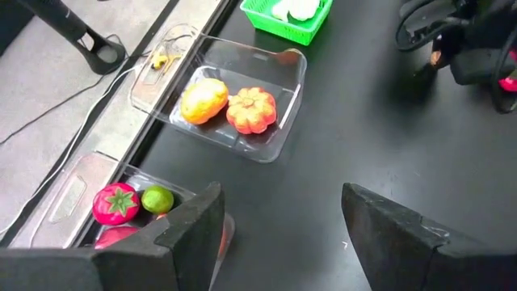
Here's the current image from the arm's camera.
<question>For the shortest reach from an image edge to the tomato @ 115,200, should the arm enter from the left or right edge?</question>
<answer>left</answer>
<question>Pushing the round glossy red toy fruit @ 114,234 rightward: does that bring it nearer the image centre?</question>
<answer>yes</answer>
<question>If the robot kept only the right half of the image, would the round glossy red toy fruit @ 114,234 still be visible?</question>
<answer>no</answer>
